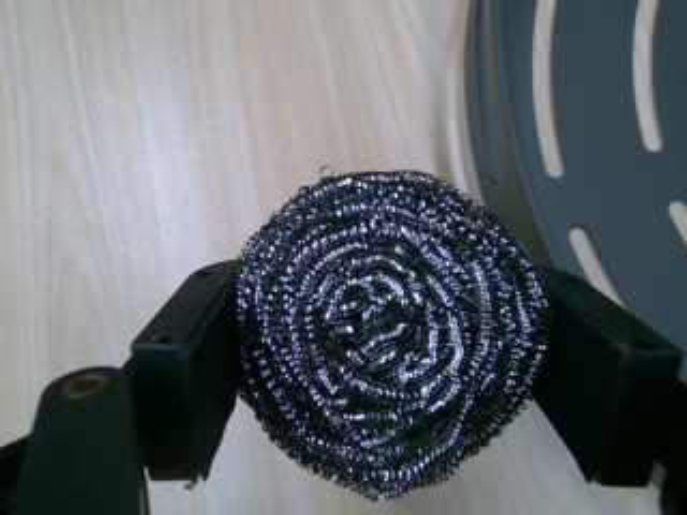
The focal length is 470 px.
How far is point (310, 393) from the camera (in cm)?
7.6
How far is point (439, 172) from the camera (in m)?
0.184
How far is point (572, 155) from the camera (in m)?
0.183
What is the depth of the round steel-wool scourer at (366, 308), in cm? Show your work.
True size ~ 5.2 cm
Edges: (281, 211), (484, 444)
Size in pixels = sqrt((484 - 281)**2 + (444 - 211)**2) = 309 px
Distance from the camera = focal length * true size / size in pixels = 470 * 5.2 / 309 = 7.9 cm
